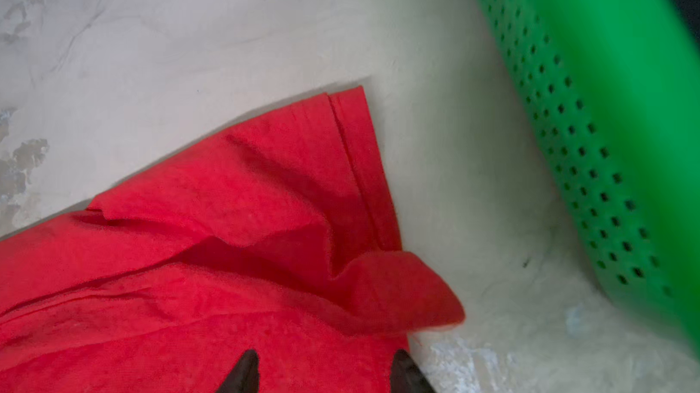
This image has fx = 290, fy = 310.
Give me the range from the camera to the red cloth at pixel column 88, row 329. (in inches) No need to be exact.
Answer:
7 inches
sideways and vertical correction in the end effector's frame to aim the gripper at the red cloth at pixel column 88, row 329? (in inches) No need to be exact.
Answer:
6 inches left; 2 inches down
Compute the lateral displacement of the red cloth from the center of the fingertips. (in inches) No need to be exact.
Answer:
6 inches left
